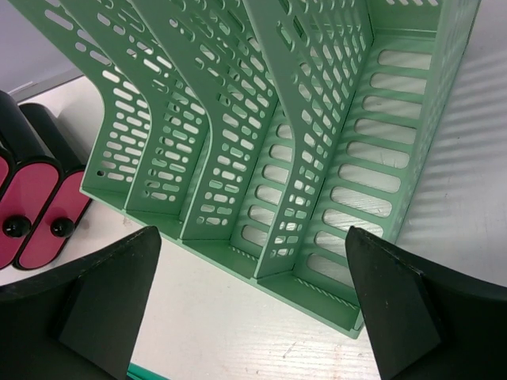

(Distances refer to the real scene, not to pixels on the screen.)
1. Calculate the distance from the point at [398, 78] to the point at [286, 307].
25.0 centimeters.
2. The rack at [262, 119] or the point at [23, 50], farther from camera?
The point at [23, 50].
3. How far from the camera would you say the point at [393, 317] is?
9.7 centimeters.
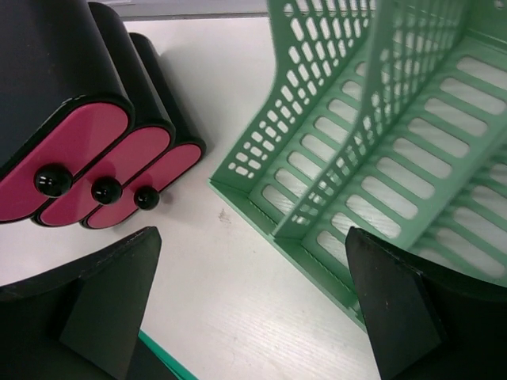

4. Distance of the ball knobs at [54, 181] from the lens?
27.2 centimeters.
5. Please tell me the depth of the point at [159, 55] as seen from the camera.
46.2 centimeters.
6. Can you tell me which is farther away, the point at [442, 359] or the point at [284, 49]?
The point at [284, 49].
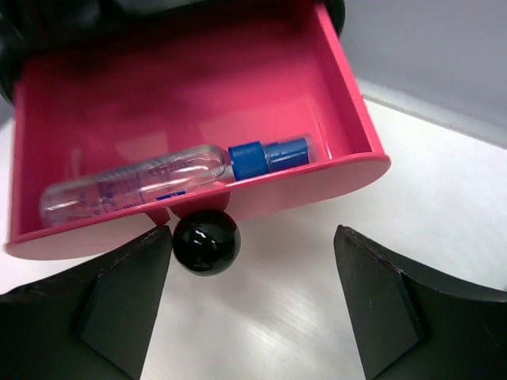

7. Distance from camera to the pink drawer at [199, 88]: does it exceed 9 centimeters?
Yes.
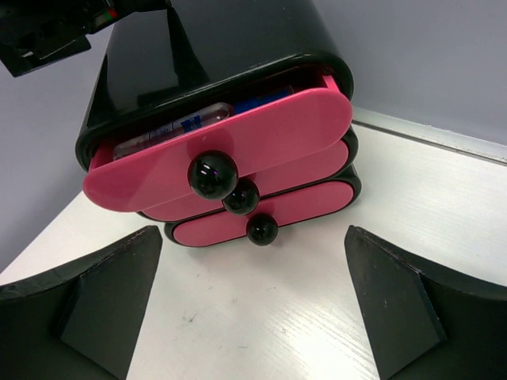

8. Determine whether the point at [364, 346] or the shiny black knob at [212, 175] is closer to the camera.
The shiny black knob at [212, 175].
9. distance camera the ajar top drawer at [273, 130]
18.5 centimeters.
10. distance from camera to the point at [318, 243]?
30.5 centimeters.
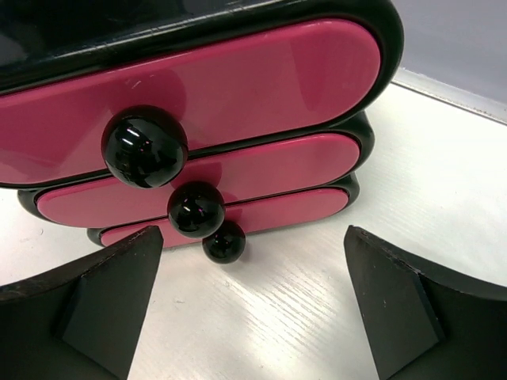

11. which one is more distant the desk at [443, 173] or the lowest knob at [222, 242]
The desk.
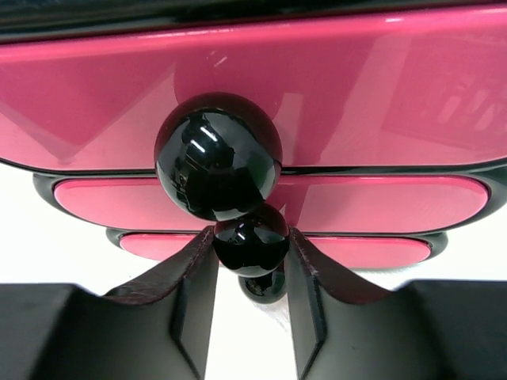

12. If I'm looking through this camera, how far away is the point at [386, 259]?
17.0 centimeters.
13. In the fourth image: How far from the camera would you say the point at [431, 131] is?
34.1 centimeters.
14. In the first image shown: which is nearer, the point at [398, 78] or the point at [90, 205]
The point at [398, 78].
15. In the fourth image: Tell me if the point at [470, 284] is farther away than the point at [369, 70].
No.
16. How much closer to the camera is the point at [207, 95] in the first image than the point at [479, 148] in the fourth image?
5.9 centimeters.
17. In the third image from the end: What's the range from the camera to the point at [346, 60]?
35.6 centimeters.
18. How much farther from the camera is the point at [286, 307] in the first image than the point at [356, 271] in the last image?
11.6 centimeters.
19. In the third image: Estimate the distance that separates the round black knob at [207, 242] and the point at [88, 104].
13.8 centimeters.
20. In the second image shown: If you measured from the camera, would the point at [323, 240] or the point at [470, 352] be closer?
The point at [470, 352].
